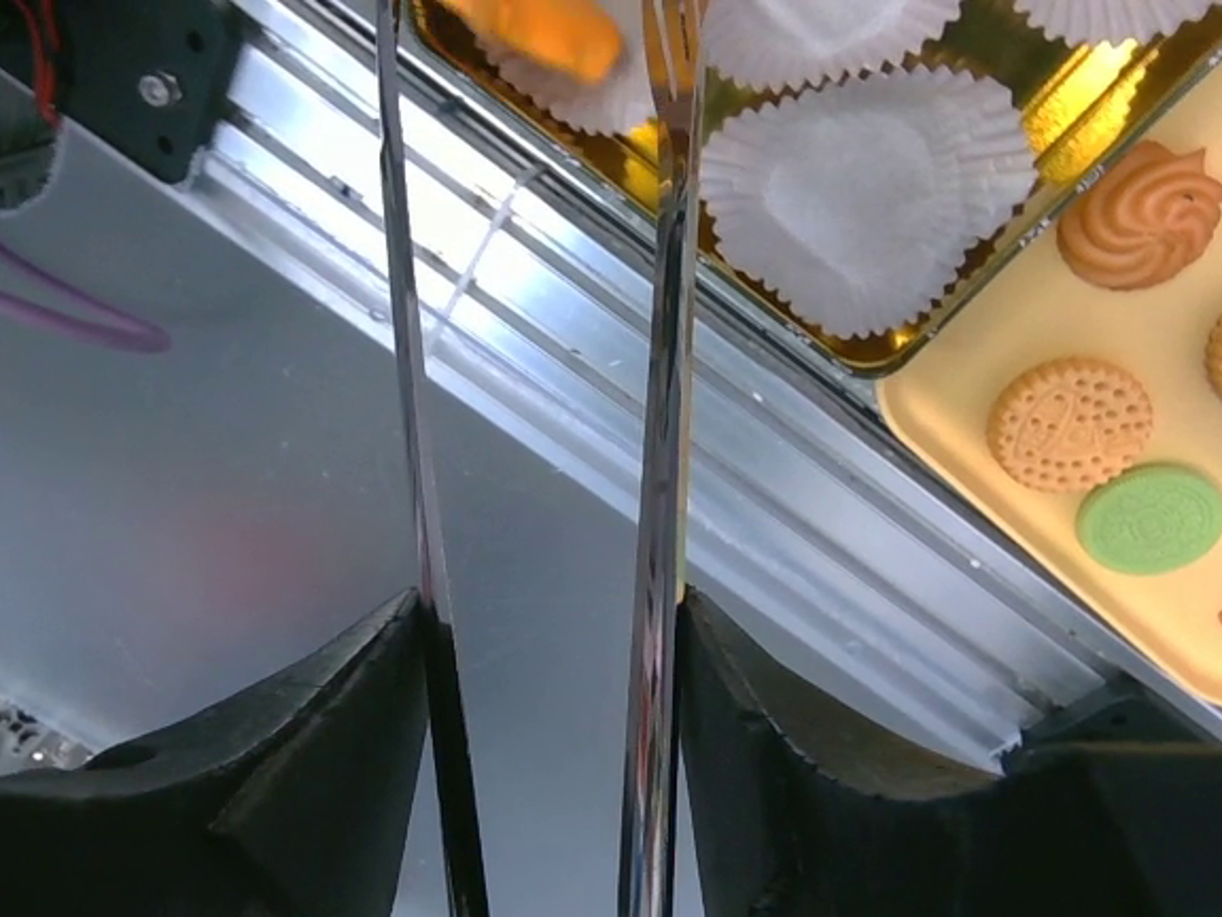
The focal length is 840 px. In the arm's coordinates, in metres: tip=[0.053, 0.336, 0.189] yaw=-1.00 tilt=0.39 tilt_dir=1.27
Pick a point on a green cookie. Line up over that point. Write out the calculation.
Green cookie: pixel (1157, 518)
Where the gripper would land: (702, 289)
Offset right in the image ≈ 0.165 m
Offset up in the image ≈ -0.065 m
Image right, in the arm's axes = (cos(yaw), sin(yaw)) = (cos(-1.00), sin(-1.00)) = (0.540, -0.841)
Image up, in the arm's axes = (-sin(yaw), cos(yaw)) = (0.841, 0.540)
Move = offset right * image right + offset up * image up = 0.165 * (0.540, -0.841) + (-0.065) * (0.841, 0.540) = (0.034, -0.174) m
New position = tip + move = (0.053, 0.336) + (0.034, -0.174) = (0.087, 0.162) m
Length of the move = sqrt(0.034^2 + (-0.174)^2) = 0.177 m
Lined up before the move (within 0.02 m)? 0.177 >= 0.02, so no
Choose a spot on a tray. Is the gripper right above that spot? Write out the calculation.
Tray: pixel (1036, 317)
Where the gripper would land: (702, 289)
Offset right in the image ≈ 0.108 m
Offset up in the image ≈ 0.001 m
Image right, in the arm's axes = (cos(yaw), sin(yaw)) = (cos(-1.00), sin(-1.00)) = (0.540, -0.841)
Image up, in the arm's axes = (-sin(yaw), cos(yaw)) = (0.841, 0.540)
Move = offset right * image right + offset up * image up = 0.108 * (0.540, -0.841) + 0.001 * (0.841, 0.540) = (0.059, -0.090) m
New position = tip + move = (0.053, 0.336) + (0.059, -0.090) = (0.112, 0.246) m
Length of the move = sqrt(0.059^2 + (-0.090)^2) = 0.108 m
Lined up (within 0.02 m)? 0.108 >= 0.02, so no
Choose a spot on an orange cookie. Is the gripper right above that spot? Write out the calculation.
Orange cookie: pixel (1068, 425)
Where the gripper would land: (702, 289)
Offset right in the image ≈ 0.126 m
Offset up in the image ≈ -0.032 m
Image right, in the arm's axes = (cos(yaw), sin(yaw)) = (cos(-1.00), sin(-1.00)) = (0.540, -0.841)
Image up, in the arm's axes = (-sin(yaw), cos(yaw)) = (0.841, 0.540)
Move = offset right * image right + offset up * image up = 0.126 * (0.540, -0.841) + (-0.032) * (0.841, 0.540) = (0.041, -0.123) m
New position = tip + move = (0.053, 0.336) + (0.041, -0.123) = (0.094, 0.213) m
Length of the move = sqrt(0.041^2 + (-0.123)^2) = 0.130 m
Lined up (within 0.02 m)? 0.130 >= 0.02, so no
